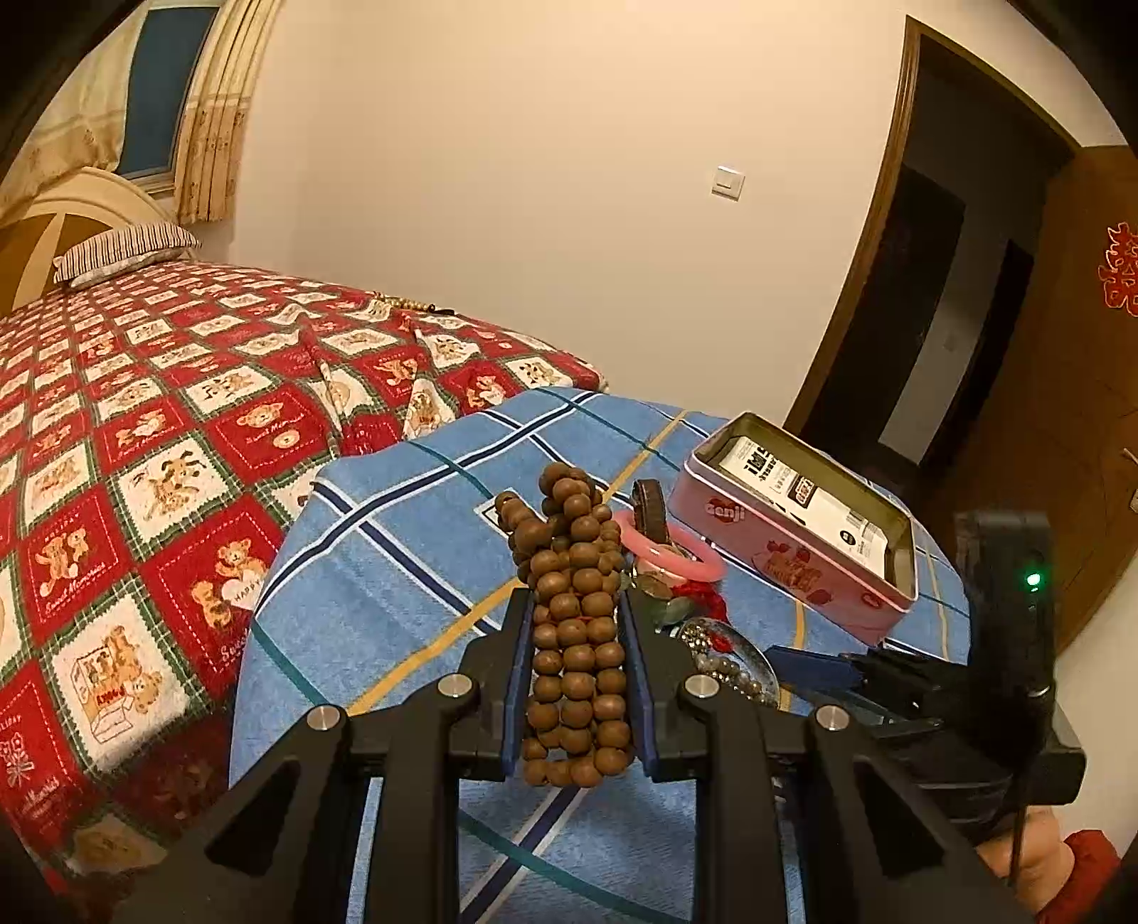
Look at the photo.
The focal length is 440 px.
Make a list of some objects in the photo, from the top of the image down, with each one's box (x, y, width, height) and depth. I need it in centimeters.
white light switch: [712, 166, 33, 34], 102.1 cm
pink metal tin box: [669, 412, 249, 233], 36.1 cm
white paper card: [718, 436, 169, 143], 37.5 cm
pink bangle: [613, 510, 113, 74], 24.0 cm

